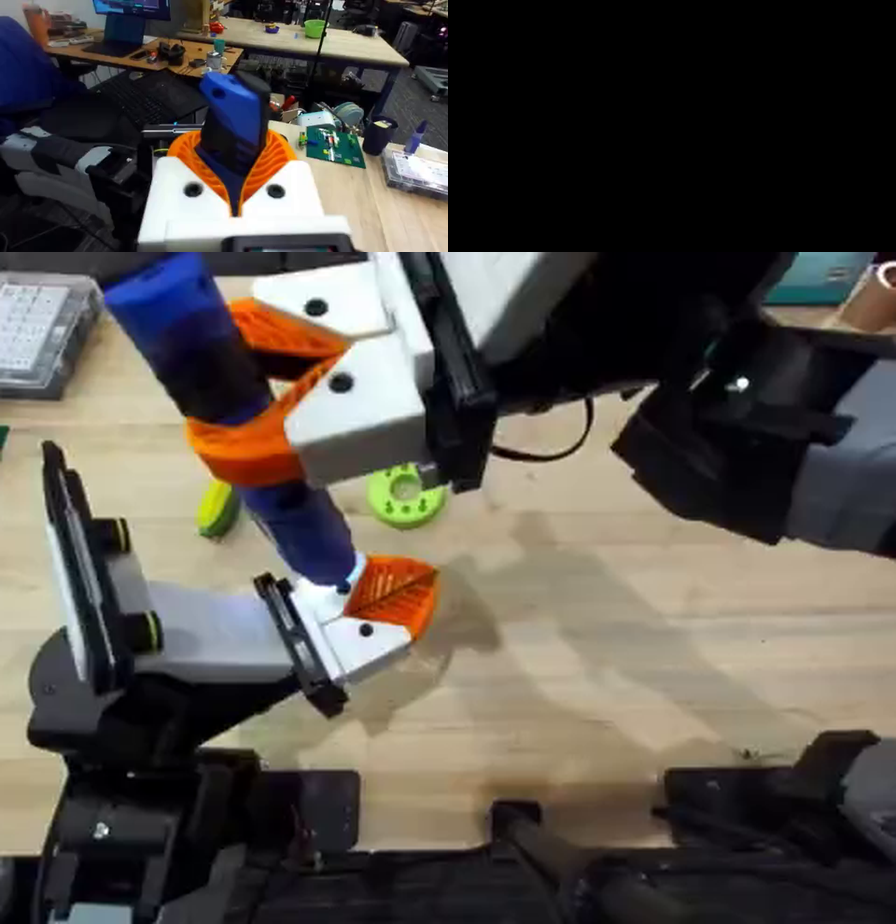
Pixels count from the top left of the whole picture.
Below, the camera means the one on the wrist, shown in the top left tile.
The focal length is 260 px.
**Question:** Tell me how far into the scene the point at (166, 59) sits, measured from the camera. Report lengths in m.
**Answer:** roughly 1.654 m

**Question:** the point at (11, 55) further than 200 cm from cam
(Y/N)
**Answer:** N

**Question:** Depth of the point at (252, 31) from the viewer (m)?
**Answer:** roughly 2.486 m

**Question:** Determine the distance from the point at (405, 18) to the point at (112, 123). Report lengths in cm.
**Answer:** roughly 537.1 cm

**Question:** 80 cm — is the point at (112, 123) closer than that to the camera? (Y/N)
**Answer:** N

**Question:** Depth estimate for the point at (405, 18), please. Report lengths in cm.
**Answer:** roughly 463.8 cm

